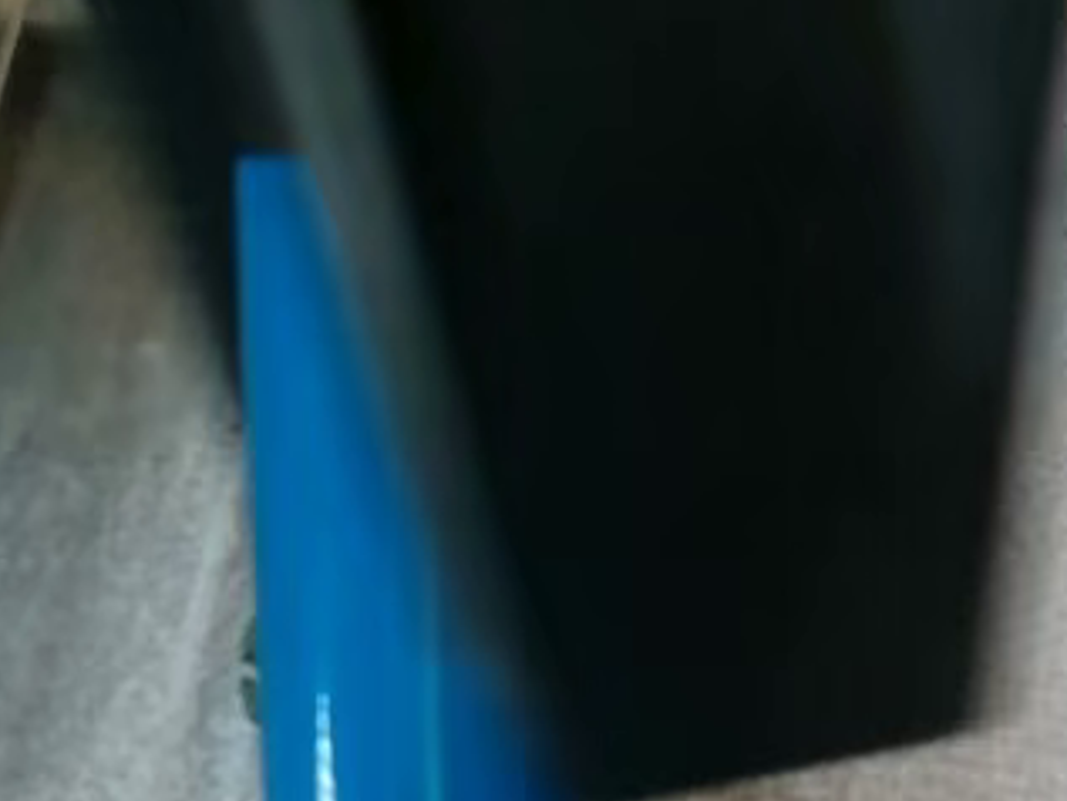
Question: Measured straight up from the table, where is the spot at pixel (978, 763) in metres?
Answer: 0.000 meters

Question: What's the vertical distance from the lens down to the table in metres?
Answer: 0.338 meters

